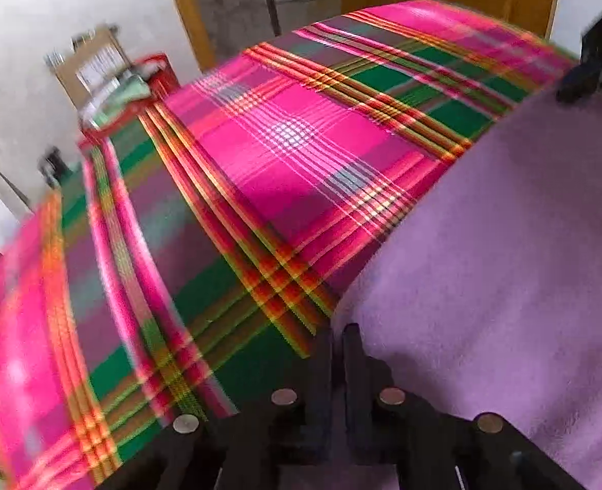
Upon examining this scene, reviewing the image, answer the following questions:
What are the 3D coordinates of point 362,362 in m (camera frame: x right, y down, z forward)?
(0.019, 0.038, 0.096)

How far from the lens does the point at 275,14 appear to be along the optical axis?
3.881 feet

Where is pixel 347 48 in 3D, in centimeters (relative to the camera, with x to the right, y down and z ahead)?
(4.1, -19.9, 27.4)

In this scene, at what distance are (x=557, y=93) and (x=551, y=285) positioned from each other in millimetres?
191

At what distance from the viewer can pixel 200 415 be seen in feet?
0.414

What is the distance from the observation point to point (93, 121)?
66.5 cm

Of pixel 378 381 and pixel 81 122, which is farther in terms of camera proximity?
pixel 81 122

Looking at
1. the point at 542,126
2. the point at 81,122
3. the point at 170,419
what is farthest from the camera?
the point at 81,122

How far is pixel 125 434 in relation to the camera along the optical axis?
0.125 metres

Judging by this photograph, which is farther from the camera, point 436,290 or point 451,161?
point 451,161

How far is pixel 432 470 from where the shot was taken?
0.159ft

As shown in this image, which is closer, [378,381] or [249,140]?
[378,381]

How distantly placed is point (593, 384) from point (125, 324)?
24.3 cm

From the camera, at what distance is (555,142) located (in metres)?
0.155

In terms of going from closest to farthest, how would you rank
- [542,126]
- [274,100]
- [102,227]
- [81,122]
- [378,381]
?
[378,381]
[542,126]
[102,227]
[274,100]
[81,122]

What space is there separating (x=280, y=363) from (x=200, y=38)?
3.613 feet

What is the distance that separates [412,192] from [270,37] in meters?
1.471

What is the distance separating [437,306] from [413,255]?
1.03 inches

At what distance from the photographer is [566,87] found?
169 mm

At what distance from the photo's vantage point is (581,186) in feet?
0.435

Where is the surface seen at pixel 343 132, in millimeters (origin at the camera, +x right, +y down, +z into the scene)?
(27, -76, 201)

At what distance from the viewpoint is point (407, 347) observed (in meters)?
0.119

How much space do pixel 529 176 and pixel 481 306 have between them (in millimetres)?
91
